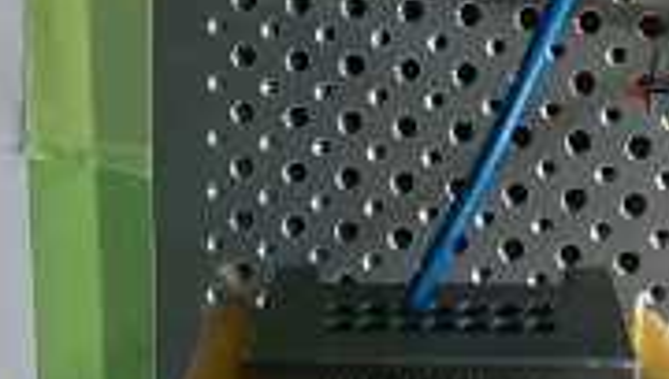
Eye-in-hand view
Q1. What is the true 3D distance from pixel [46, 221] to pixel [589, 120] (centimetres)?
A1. 20.8

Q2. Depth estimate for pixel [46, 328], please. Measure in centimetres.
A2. 44.7

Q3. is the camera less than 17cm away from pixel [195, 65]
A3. no

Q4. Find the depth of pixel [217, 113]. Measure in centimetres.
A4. 40.6

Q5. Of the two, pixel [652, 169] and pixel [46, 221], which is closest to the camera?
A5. pixel [652, 169]

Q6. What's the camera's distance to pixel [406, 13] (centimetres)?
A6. 38.1

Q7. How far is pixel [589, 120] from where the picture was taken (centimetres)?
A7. 36.7

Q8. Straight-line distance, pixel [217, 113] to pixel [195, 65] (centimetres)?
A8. 1.9

